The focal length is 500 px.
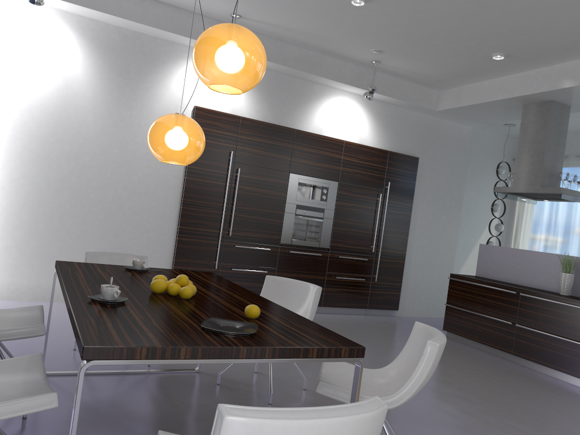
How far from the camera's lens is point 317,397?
3.72 meters

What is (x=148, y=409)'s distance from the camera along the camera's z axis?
309cm

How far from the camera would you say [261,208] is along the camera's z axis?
6629 millimetres

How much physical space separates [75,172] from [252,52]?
13.2 feet

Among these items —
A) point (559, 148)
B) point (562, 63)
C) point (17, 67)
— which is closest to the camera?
point (17, 67)

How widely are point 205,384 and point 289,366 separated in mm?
949

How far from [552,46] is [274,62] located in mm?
3159

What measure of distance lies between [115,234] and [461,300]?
4.37 meters

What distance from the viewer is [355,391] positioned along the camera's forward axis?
84.2 inches

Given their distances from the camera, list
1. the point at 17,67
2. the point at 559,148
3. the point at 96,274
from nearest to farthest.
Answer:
the point at 96,274 < the point at 17,67 < the point at 559,148

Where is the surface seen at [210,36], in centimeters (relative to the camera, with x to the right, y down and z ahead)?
(-36, -82, 227)

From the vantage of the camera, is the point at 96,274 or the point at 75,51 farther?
the point at 75,51

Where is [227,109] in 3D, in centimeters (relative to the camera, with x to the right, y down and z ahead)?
(-80, -138, 640)

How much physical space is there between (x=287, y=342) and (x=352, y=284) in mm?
5445

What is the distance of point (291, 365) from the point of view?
4432mm

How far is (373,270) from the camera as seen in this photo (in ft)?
24.7

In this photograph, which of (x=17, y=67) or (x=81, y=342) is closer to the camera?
(x=81, y=342)

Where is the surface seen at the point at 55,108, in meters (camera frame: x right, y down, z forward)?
(-2.57, -1.19, 5.50)

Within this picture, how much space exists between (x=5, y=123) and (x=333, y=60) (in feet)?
13.1

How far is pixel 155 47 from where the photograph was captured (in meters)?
5.95

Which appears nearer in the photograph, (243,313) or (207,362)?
(207,362)

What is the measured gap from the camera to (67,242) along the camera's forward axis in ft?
18.5

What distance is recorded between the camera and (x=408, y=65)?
21.8 ft
